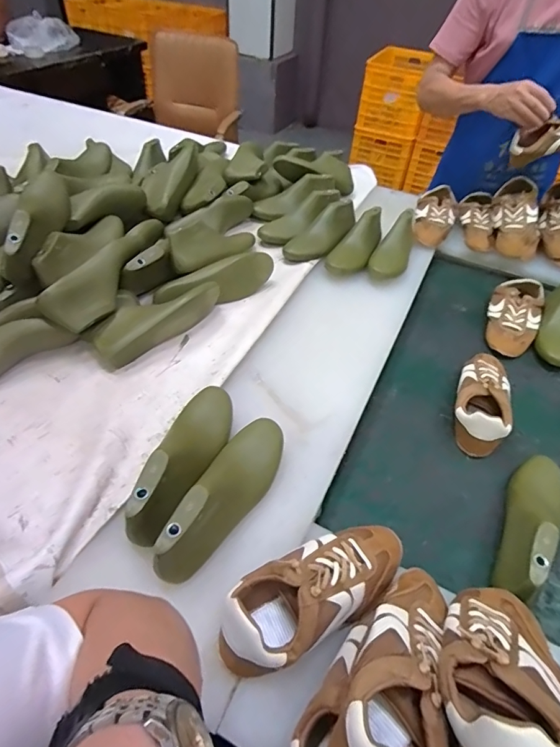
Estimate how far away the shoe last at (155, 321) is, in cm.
77.4
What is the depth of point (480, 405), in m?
0.732
